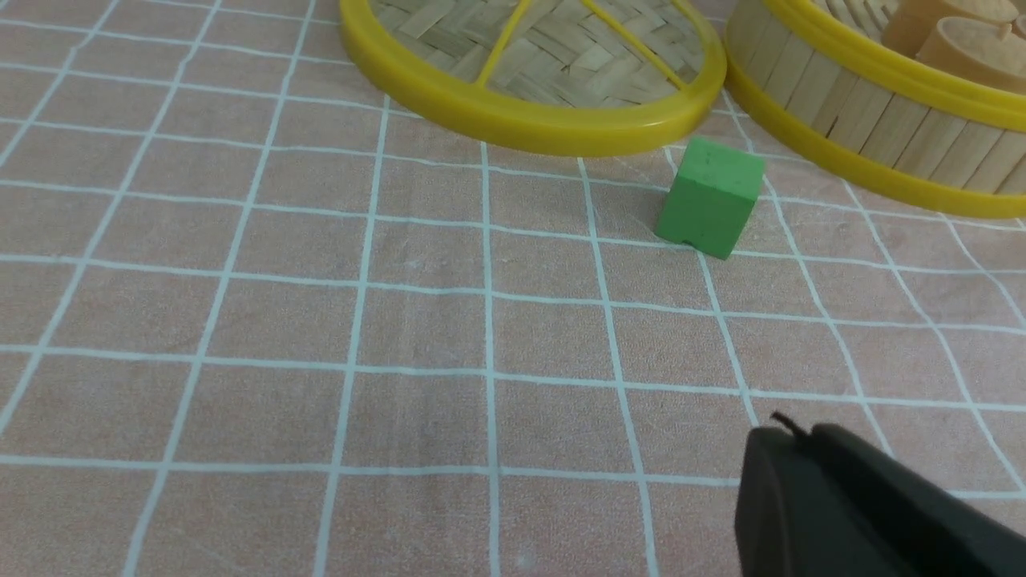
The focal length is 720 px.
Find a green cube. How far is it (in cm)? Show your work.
Pixel: (708, 197)
Opposite edges: (691, 246), (732, 148)
Size in pixels = √((732 − 691)² + (246 − 148)²) = 106 px
Actual size ≈ 4.6 cm
Depth = focal length × actual size / size in pixels = 720 × 4.6 / 106 = 31.2 cm
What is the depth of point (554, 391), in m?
0.253
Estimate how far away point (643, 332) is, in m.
0.280
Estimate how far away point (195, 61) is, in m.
0.350
